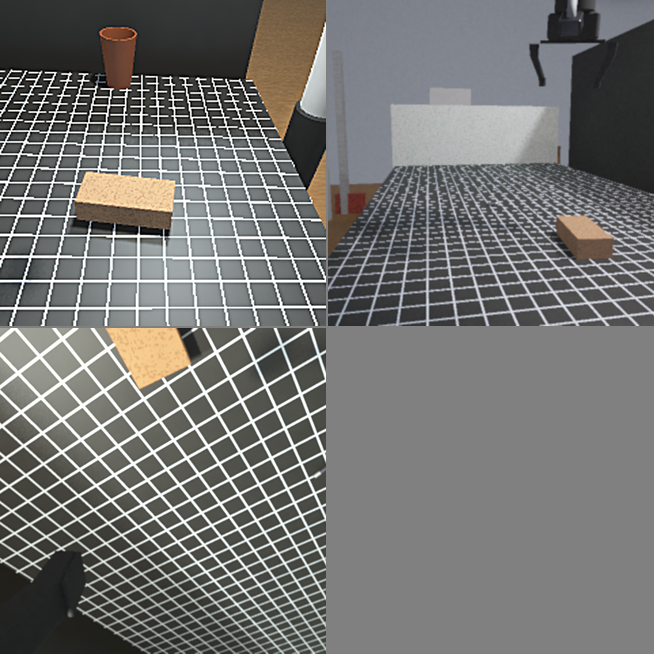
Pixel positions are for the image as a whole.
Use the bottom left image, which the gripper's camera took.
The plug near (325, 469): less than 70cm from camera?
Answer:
yes
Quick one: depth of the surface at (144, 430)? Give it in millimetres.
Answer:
407mm
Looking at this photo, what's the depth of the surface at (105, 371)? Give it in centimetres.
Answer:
36.2cm
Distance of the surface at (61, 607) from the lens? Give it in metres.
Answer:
0.107m
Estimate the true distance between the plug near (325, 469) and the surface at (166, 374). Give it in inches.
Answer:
10.5in
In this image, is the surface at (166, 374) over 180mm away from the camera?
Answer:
yes
